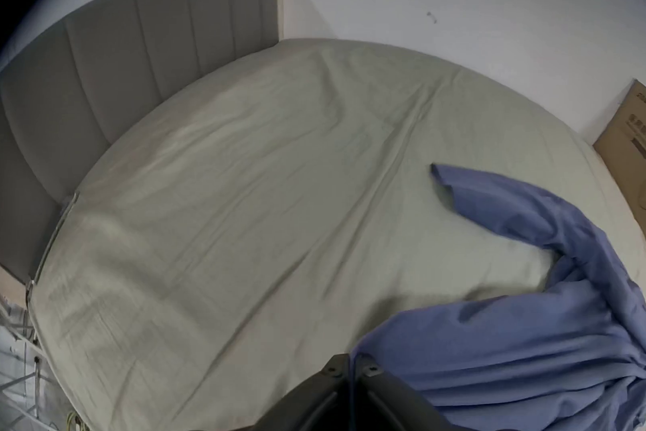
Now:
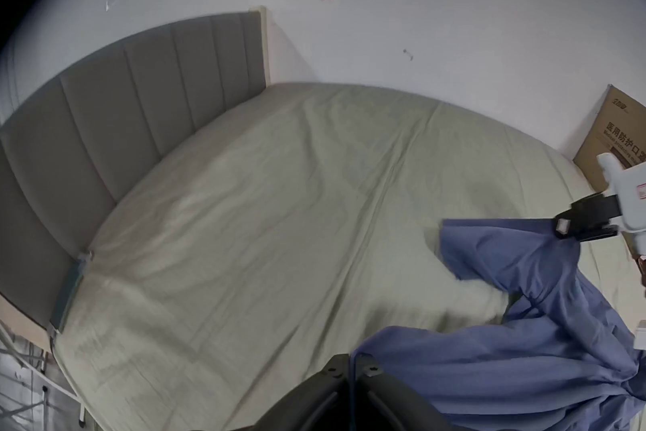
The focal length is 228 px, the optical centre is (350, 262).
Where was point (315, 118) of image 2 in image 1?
[333, 62]
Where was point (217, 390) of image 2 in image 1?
[189, 338]
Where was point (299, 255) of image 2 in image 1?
[313, 174]
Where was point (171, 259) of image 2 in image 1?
[157, 185]
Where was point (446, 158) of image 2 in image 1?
[474, 110]
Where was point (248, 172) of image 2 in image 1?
[257, 101]
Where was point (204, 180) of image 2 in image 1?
[207, 110]
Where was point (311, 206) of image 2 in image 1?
[329, 129]
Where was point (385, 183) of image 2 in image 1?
[413, 119]
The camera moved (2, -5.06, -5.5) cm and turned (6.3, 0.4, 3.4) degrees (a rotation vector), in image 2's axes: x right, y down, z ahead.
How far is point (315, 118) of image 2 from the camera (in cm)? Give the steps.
In image 1: (333, 62)
Lens distortion: too large to triangulate
Depth by eye ≈ 49.9 cm
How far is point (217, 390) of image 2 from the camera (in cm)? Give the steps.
In image 1: (189, 338)
Lens distortion: too large to triangulate
Depth by eye ≈ 17.4 cm
